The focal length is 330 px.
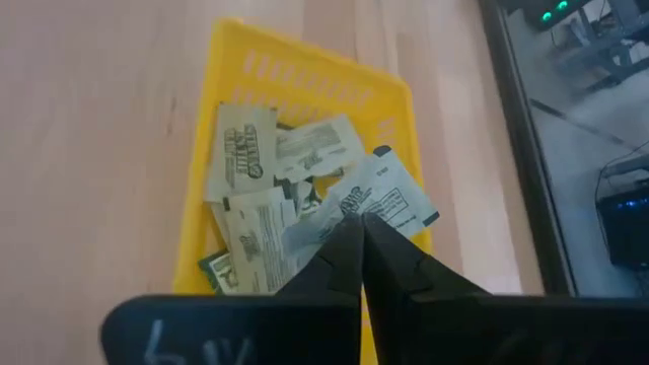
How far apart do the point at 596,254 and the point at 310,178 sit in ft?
8.45

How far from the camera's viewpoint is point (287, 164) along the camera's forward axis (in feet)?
0.60

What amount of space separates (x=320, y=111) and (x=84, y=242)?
5.43 inches

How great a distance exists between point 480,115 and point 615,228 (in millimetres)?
2576

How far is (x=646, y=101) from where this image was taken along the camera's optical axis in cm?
280.0

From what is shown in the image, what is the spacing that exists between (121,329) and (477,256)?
0.882 ft

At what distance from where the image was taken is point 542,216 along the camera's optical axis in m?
0.30

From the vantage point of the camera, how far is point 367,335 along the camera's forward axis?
0.16 metres

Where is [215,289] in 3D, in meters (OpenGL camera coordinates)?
(-0.052, -0.051, -0.157)

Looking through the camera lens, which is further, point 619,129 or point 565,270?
point 619,129

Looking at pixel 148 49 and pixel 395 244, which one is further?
pixel 148 49

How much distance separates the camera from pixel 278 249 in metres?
0.17

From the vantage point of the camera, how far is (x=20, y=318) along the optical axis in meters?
0.12

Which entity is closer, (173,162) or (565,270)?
(173,162)

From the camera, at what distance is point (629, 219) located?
2.11 m

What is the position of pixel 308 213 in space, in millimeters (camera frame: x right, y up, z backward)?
(-8, -17, -185)

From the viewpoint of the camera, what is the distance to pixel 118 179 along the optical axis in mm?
156
